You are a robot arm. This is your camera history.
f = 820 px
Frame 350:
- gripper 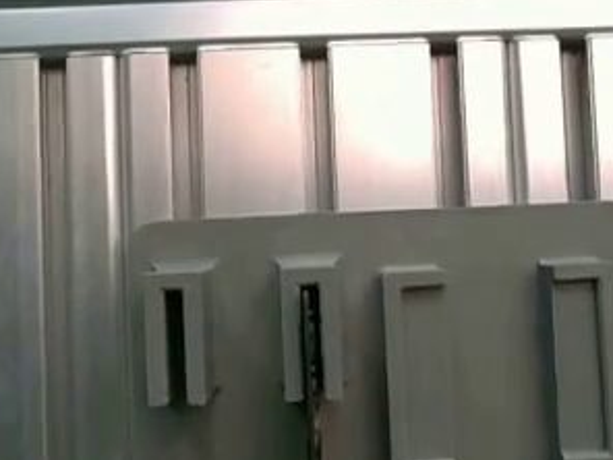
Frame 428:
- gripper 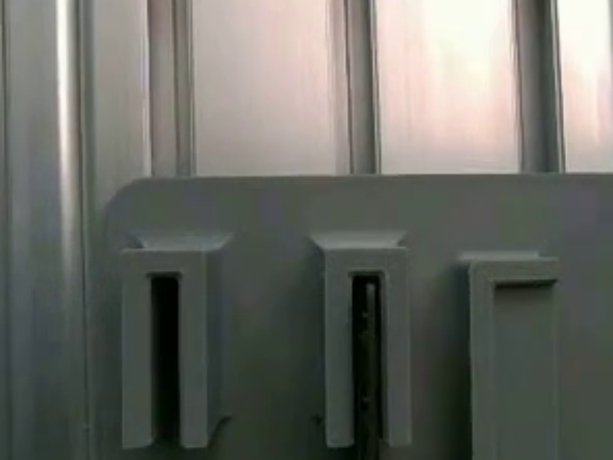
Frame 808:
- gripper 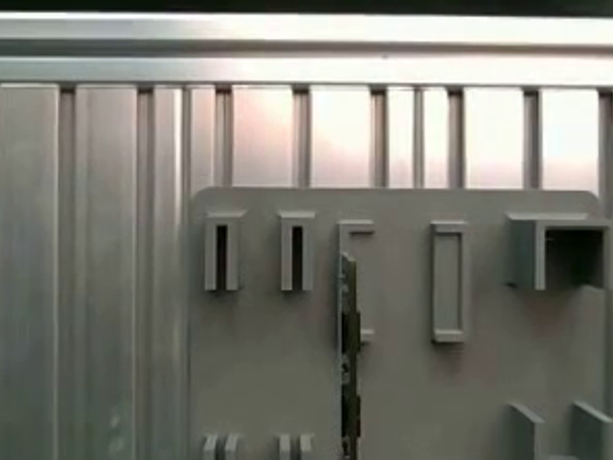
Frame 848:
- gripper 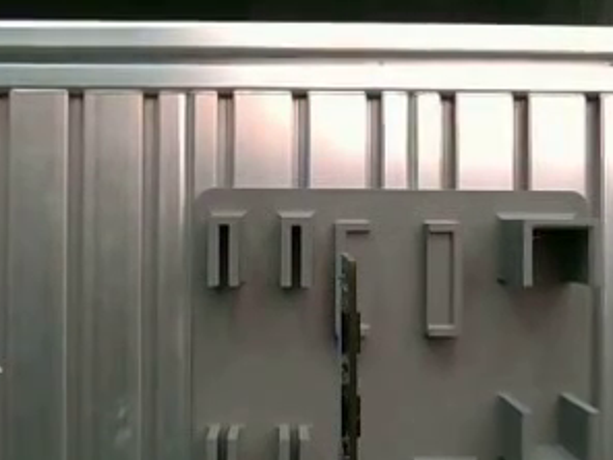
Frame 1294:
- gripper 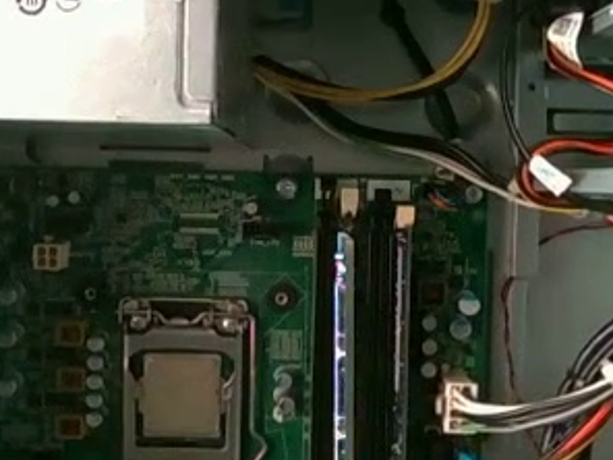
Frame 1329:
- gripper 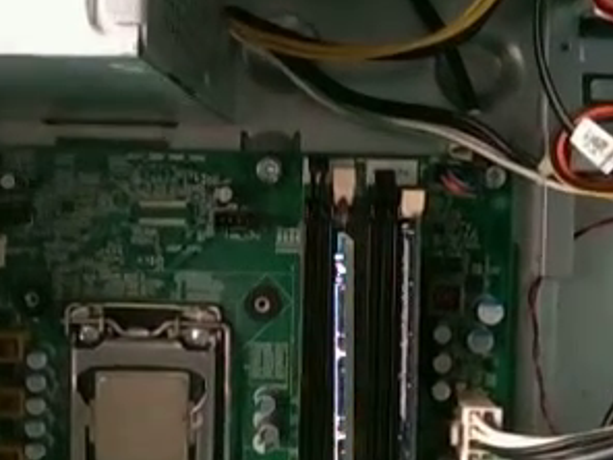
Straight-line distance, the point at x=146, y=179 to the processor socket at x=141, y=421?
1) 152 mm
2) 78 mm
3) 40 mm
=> 2
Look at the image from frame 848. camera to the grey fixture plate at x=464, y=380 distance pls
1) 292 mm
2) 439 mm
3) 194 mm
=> 2
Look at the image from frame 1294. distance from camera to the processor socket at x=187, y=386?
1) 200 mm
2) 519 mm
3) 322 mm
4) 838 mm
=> 3
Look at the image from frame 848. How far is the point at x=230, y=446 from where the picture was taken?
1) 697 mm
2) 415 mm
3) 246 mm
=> 2
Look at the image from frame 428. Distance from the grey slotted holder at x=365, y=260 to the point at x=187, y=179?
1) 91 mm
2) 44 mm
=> 2
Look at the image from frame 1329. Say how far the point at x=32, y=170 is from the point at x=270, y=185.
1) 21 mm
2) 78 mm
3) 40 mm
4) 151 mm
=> 2
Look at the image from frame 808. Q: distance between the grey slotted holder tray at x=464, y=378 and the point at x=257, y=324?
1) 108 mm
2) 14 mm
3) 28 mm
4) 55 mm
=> 1
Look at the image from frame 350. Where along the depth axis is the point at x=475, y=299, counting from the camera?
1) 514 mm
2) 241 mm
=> 2
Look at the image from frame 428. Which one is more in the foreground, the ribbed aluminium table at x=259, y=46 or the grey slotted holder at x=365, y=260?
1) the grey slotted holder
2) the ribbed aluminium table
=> 1
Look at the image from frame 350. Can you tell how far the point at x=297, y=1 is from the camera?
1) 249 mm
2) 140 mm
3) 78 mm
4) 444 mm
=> 1
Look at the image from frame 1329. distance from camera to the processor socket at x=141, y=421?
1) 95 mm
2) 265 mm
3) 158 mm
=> 2
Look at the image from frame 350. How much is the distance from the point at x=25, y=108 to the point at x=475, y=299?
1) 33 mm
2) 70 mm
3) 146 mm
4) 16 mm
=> 3
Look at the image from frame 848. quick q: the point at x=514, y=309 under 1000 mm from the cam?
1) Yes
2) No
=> 1
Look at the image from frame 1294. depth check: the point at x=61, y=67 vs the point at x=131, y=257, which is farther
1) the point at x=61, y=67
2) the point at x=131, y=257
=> 2
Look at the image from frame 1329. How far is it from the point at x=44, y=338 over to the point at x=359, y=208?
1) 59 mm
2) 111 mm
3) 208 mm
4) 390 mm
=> 2
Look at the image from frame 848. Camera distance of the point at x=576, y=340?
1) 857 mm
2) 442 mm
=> 2
